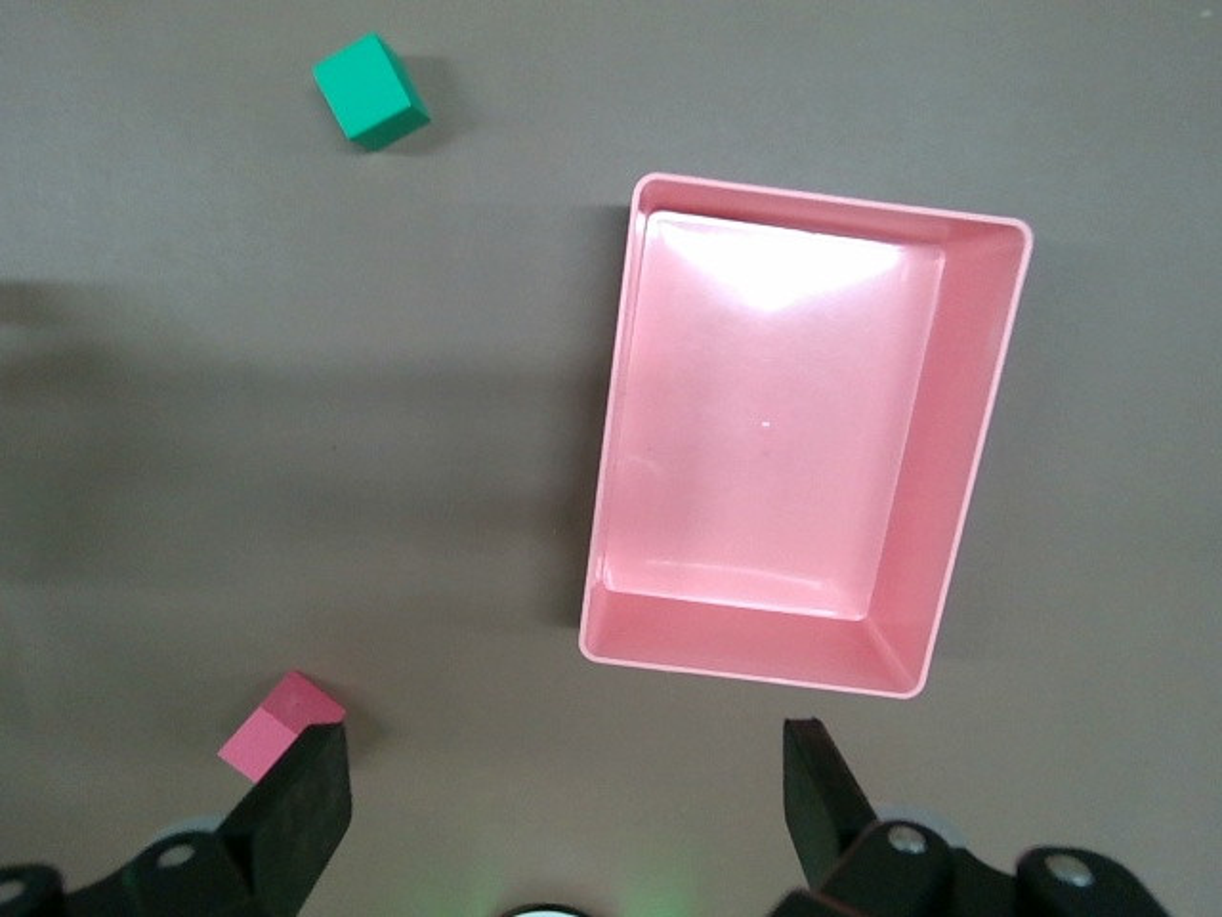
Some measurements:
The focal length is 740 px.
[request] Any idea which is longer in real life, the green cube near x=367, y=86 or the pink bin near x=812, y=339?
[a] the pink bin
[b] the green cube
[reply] [a]
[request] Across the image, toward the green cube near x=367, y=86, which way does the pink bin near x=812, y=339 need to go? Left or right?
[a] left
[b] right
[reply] [a]
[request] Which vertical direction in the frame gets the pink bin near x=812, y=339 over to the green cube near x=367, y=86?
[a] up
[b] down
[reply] [a]
